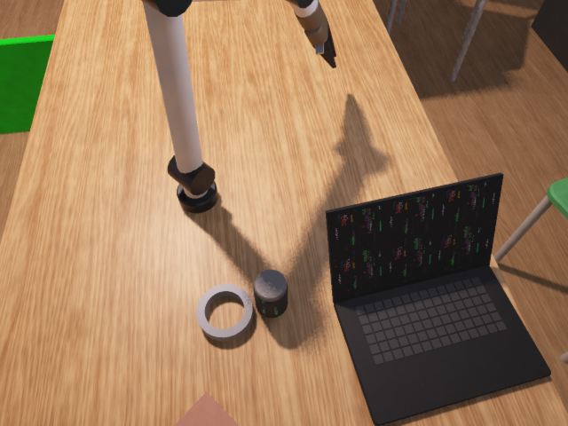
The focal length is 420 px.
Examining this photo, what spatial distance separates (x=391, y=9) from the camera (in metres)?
2.01

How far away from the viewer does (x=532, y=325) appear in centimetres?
146.3

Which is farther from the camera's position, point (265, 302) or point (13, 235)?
point (13, 235)

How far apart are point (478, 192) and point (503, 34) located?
209.4cm

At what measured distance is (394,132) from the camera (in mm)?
1094

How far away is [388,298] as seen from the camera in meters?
0.83

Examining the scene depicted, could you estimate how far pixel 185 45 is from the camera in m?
0.67

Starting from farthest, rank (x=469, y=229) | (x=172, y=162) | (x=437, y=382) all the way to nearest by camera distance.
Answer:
(x=172, y=162), (x=469, y=229), (x=437, y=382)

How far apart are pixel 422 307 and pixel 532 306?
92.9 centimetres

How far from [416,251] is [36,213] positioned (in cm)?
83.5

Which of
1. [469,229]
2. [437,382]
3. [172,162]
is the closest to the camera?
[437,382]

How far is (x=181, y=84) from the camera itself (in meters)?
0.70

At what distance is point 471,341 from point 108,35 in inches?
52.20

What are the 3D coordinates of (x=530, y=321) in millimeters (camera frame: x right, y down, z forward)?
(859, 379, 1470)

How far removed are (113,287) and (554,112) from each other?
2137 mm

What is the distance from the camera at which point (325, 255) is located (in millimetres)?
897

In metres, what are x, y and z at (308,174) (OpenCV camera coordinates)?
(0.059, -0.093, 1.019)

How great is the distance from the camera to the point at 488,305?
32.25 inches

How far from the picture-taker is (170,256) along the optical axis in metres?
0.90

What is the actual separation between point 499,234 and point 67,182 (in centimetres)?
152.5

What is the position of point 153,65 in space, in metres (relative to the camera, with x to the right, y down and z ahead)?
(-0.386, -0.439, 1.252)

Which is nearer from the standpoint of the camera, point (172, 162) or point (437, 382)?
point (437, 382)

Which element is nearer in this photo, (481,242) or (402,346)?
(402,346)
